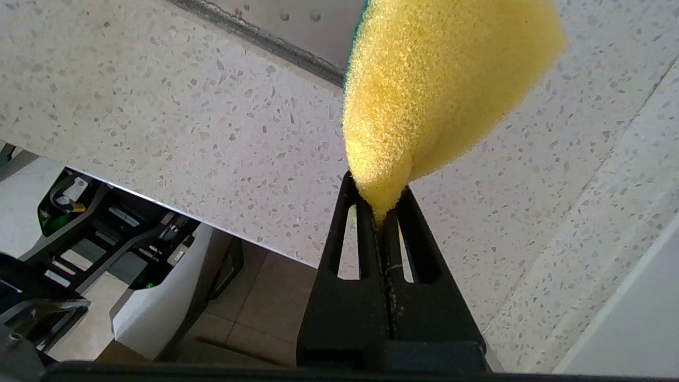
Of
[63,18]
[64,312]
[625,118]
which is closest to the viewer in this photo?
[63,18]

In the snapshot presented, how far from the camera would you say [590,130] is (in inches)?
7.81

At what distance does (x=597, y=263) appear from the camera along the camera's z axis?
18.3cm

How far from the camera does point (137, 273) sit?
982mm

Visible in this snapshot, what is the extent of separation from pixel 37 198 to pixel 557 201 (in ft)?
3.478

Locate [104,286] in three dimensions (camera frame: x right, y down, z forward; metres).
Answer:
(-0.680, 0.274, 0.983)

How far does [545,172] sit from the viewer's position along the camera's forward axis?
20.5cm

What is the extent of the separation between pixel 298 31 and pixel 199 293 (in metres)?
0.921

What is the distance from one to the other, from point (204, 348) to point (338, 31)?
129.0 centimetres

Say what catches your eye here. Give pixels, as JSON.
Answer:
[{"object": "sponge", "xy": [441, 85]}]

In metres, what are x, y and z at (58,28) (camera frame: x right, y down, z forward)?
(-0.140, -0.081, 0.170)

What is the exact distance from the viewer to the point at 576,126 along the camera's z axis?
0.197m

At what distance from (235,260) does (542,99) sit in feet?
3.171

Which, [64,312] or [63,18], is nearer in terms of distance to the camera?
[63,18]

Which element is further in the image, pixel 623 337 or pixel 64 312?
pixel 64 312

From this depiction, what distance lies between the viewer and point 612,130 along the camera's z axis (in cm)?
19.9

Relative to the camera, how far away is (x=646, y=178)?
6.99 inches

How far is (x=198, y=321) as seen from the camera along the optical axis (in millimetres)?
1196
